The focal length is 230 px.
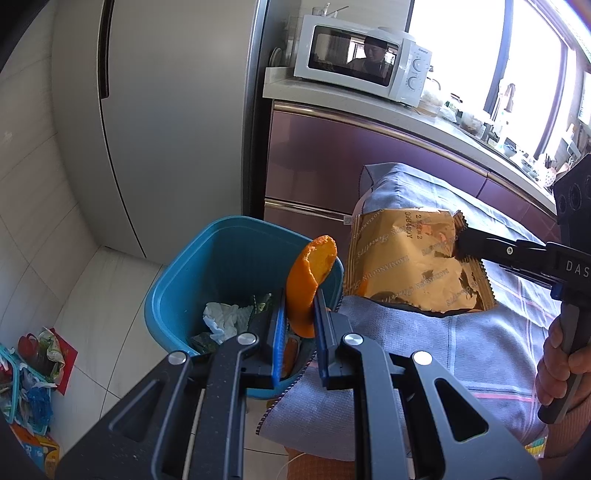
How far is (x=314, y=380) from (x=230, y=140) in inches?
21.25

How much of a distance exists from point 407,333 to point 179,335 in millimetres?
262

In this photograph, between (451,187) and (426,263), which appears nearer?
(426,263)

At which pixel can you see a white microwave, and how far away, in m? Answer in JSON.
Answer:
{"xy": [366, 61], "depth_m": 0.547}

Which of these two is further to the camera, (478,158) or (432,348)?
(478,158)

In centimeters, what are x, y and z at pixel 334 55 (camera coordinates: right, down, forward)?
(11.8, -59.7, 55.6)

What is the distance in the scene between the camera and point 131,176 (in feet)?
1.984

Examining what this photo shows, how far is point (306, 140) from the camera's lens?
0.588 meters

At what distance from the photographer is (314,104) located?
51.1 cm

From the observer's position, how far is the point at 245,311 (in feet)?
1.148

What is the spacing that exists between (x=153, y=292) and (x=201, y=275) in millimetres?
92

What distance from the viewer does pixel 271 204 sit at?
0.750 metres

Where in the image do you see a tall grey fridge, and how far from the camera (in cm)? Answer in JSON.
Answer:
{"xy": [166, 129], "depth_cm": 49.3}

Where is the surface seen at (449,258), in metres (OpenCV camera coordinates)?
(0.102, 0.013, 0.128)

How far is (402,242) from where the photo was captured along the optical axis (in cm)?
13.4

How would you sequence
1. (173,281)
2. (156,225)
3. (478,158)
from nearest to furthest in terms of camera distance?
(173,281) < (478,158) < (156,225)

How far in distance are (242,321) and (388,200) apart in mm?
287

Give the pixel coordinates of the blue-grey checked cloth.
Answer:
(480, 343)

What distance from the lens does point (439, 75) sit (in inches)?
31.49

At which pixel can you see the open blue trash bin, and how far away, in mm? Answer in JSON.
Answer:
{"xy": [185, 273], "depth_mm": 257}

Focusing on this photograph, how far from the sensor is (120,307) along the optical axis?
77.5 centimetres
